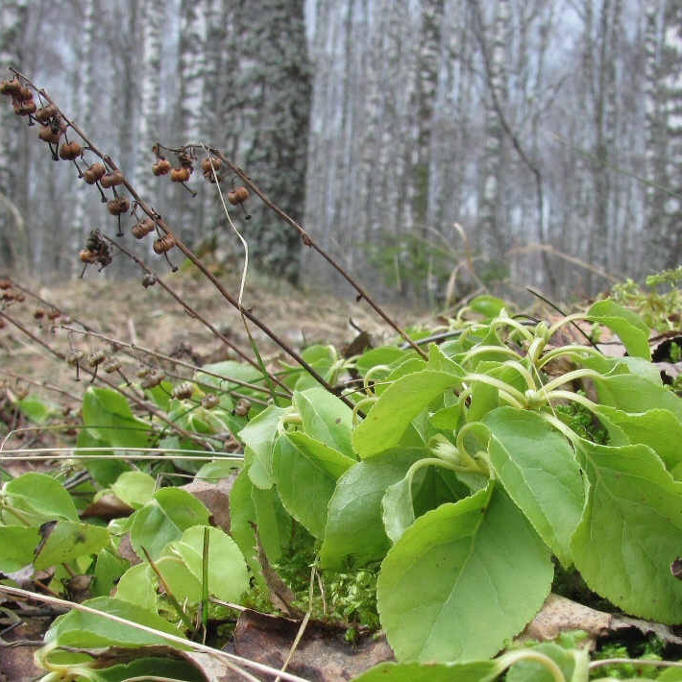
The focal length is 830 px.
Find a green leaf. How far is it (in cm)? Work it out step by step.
Pixel: (637, 533)
Endpoints: (610, 447), (662, 621)
Size in pixels = √((662 − 610)² + (621 − 447)²) = 182 px
Physical size ≈ 3.4 cm
Depth = focal length × physical size / size in pixels = 830 × 3.4 / 182 = 15.5 cm
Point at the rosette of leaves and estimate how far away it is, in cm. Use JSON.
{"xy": [486, 481], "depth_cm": 16.6}
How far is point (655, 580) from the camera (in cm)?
15.6
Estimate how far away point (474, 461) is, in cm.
16.6
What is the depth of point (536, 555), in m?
0.151
